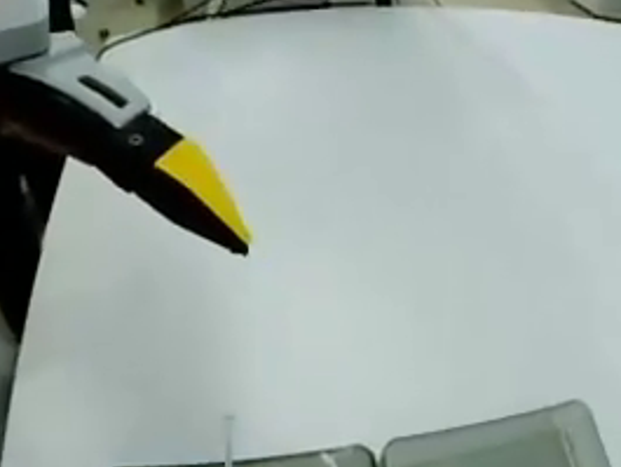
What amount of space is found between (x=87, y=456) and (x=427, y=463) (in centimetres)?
17.0

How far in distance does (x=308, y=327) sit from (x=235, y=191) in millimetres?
135

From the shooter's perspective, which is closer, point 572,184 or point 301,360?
point 301,360

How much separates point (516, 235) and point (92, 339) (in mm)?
296

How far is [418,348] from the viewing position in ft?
0.899

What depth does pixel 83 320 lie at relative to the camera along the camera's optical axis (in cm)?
28.5

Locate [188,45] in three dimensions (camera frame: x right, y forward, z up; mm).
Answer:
(-146, 584, 240)

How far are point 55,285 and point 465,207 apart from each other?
0.982 feet

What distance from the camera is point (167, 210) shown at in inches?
7.36

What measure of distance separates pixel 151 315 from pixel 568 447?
24.7 centimetres

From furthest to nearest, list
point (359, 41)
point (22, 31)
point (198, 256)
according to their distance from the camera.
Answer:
point (359, 41) → point (198, 256) → point (22, 31)

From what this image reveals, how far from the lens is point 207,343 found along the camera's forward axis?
27.5 cm

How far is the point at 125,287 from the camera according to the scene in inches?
11.99

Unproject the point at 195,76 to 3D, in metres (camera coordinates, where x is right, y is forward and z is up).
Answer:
(-0.121, 0.517, 0.174)

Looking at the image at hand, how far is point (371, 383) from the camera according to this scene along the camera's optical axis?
0.846 ft

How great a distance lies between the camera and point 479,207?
36.1 cm

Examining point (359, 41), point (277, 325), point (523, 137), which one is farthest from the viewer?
point (359, 41)

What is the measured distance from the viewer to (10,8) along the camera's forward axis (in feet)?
0.489

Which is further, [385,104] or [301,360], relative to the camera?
[385,104]

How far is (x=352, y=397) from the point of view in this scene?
0.251m

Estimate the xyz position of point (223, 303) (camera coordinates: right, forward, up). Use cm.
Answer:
(-5.2, 29.6, -4.2)

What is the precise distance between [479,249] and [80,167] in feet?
1.090

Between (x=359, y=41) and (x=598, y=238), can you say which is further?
(x=359, y=41)
